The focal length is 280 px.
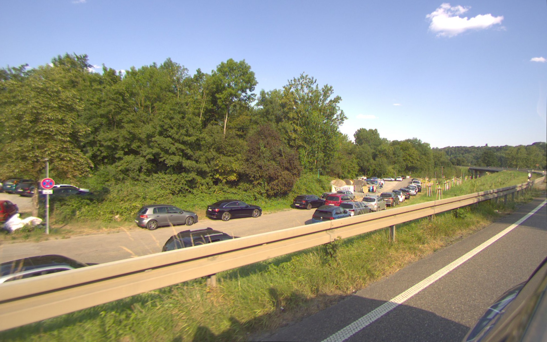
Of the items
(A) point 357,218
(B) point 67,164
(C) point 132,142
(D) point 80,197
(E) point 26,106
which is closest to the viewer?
(E) point 26,106

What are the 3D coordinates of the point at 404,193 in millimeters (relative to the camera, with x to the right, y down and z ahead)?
(18077, 3336, 37983)

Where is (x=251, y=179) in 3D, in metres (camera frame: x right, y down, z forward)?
(-2.15, 1.37, 32.87)

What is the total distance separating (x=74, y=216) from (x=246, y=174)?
17766 millimetres

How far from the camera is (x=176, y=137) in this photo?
2737 centimetres

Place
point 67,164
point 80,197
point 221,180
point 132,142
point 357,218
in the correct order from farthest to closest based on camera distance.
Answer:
point 221,180 → point 132,142 → point 357,218 → point 80,197 → point 67,164

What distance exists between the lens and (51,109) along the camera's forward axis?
1638 cm

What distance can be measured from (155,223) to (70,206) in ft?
22.0

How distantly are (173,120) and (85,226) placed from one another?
41.1 ft

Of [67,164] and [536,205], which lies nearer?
[536,205]

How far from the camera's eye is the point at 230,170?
33.6 metres

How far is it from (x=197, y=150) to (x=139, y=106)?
1194cm

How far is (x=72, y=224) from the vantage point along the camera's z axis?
18.1m

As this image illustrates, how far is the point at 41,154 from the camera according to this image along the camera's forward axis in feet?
54.4

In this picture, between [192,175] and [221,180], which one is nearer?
[192,175]

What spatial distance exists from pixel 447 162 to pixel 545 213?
47.4 m

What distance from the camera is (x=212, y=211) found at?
21840 mm

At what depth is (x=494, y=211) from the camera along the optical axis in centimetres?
926

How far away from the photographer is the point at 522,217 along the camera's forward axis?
865 centimetres

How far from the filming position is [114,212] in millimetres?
20468

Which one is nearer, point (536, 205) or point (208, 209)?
point (536, 205)

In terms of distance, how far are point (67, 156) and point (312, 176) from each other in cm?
3350

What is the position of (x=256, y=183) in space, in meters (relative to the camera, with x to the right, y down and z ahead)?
(-1.49, 1.71, 32.01)
